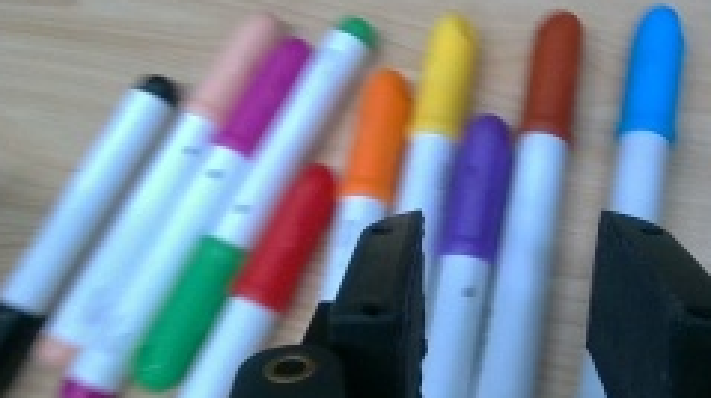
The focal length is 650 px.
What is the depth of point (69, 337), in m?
0.189
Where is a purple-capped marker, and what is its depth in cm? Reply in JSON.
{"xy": [93, 381], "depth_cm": 18.4}
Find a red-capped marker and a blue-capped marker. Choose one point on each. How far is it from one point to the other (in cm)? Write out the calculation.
Red-capped marker: at (263, 286), depth ≈ 18.4 cm
Blue-capped marker: at (650, 99), depth ≈ 18.5 cm
Difference across the image ≈ 12.3 cm
Depth difference = 18.5 - 18.4 = 0.1 cm
Total distance = √(difference across the image² + depth difference²) = √(12.3² + 0.1²) = 12.3 cm
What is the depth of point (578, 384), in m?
0.172
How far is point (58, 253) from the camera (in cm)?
20.3
